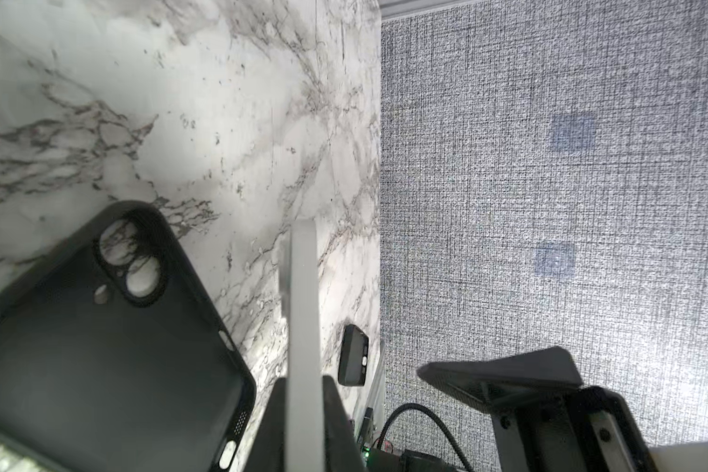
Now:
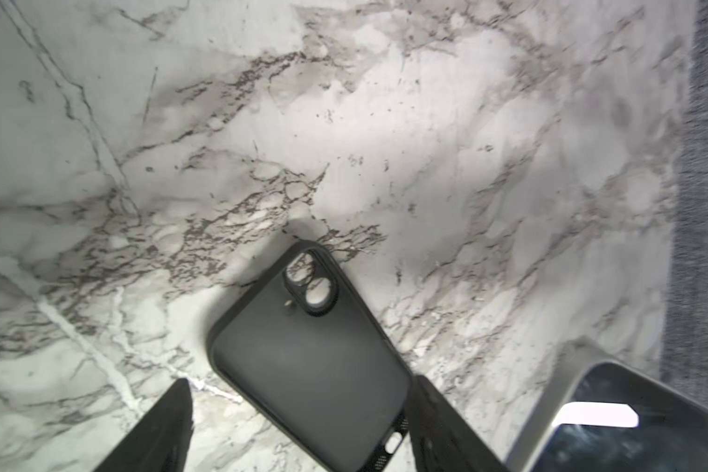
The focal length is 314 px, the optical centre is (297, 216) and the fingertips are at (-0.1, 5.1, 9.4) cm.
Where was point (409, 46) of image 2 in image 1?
[235, 29]
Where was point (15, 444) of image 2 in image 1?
out of view
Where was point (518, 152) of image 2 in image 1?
[310, 160]
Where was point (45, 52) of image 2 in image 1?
out of view
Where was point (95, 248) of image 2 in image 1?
out of view
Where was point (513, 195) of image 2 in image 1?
[308, 196]
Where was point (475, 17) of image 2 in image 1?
[282, 34]
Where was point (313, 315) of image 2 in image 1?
[136, 307]
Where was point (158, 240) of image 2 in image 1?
out of view
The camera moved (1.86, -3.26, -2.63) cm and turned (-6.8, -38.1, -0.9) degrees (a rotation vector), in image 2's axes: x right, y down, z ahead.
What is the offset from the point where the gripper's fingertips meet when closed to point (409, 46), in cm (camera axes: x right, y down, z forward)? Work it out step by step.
In image 1: (235, 29)
Lens distortion: small
Without the rotation = (235, 29) rotated by (6.8, 38.1, 0.9) degrees = (465, -50)
Shift in y = -50 - 46 = -96 px
Pixels from centre = -50 - 216 = -266 px
Depth = (focal length × move down - pixels from centre × move ahead) / shift = (314 × (-3.26) - (-266) × (-2.63)) / (-96) = (-1023.64 - 699.58) / (-96) = -1723.22 / (-96) = 18.0 cm
Right of the camera ≈ 6.4 cm
Down from the camera ≈ -9.2 cm
From the fingertips = (right, down, depth) - fingertips = (6.4, -9.2, 18.0) - (-0.1, 5.1, 9.4) = (6.5, -14.3, 8.6) cm
If I closed now, would that point be between the fingertips? no
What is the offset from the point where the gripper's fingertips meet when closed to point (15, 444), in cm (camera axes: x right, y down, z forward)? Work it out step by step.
In image 1: out of view, so can't triangulate
Estimated depth ≈ 11.5 cm
Right of the camera ≈ -10.4 cm
Down from the camera ≈ 7.8 cm
From the fingertips = (right, down, depth) - fingertips = (-10.4, 7.8, 11.5) - (-0.1, 5.1, 9.4) = (-10.3, 2.7, 2.1) cm
If I closed now, would that point be between the fingertips? no
